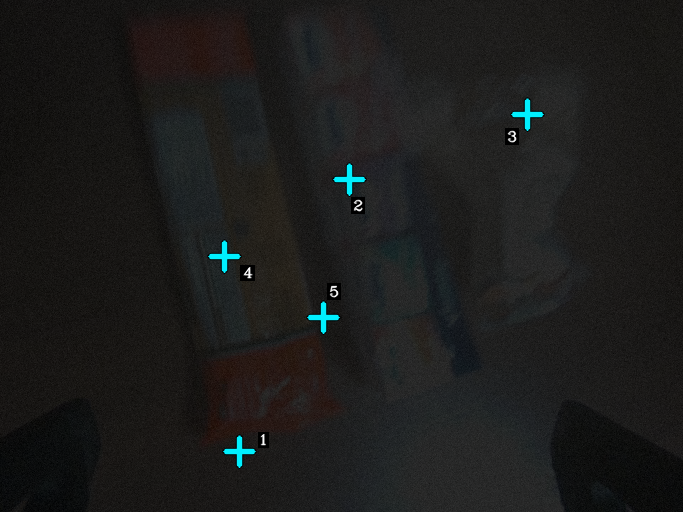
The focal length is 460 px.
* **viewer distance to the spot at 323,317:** 13.7 inches
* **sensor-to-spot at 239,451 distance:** 12.8 inches
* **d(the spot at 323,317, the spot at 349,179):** 4.3 inches
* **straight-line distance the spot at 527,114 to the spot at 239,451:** 13.1 inches
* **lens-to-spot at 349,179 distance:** 11.8 inches
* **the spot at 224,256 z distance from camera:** 11.8 inches
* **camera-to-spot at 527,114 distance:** 14.4 inches
